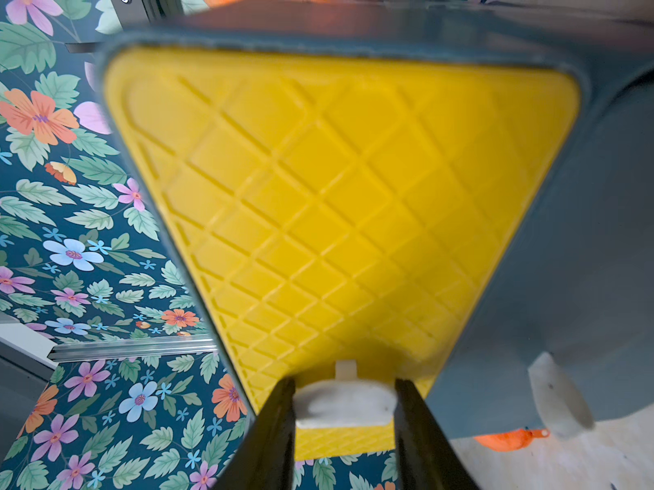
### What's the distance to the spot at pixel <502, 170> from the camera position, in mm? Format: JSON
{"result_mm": 50}

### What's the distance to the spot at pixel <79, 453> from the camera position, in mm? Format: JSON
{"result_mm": 703}

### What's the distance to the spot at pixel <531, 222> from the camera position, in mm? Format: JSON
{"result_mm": 58}

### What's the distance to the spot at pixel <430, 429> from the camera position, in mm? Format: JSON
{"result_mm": 69}

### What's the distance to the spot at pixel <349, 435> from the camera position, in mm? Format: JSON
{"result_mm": 124}

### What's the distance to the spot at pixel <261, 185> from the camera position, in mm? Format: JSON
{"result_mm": 52}

